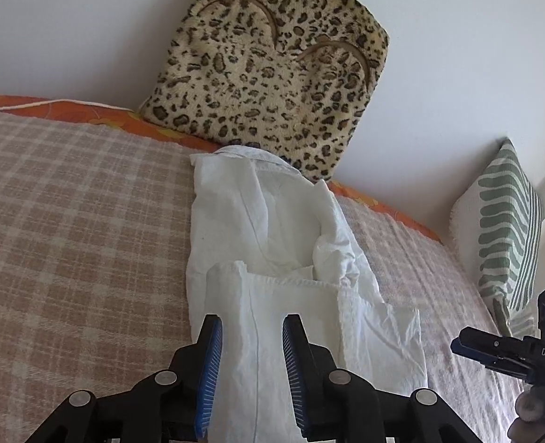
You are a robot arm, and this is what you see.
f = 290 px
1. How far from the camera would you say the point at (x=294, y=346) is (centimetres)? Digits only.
9.1
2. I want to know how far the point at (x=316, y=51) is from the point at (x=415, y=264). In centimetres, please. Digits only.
41.9
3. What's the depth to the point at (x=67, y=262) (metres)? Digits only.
0.183
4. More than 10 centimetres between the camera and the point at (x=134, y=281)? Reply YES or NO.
YES
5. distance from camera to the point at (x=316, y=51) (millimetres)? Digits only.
430
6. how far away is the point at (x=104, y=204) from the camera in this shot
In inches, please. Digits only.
9.7
